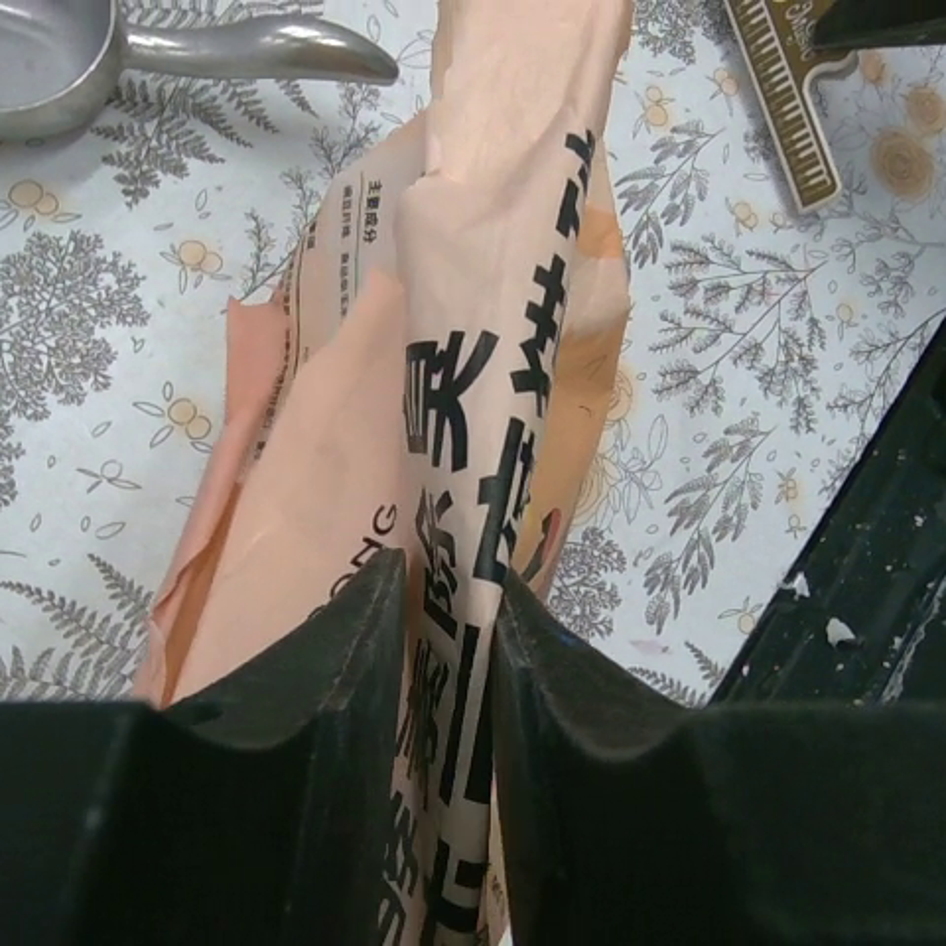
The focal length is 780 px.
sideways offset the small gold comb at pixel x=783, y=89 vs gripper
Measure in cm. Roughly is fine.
16 cm right.
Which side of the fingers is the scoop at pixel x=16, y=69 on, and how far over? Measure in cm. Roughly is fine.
16 cm left.
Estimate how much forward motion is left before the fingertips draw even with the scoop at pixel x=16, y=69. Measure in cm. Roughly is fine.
21 cm.
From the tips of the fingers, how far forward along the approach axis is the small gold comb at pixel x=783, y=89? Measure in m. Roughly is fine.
0.29 m.
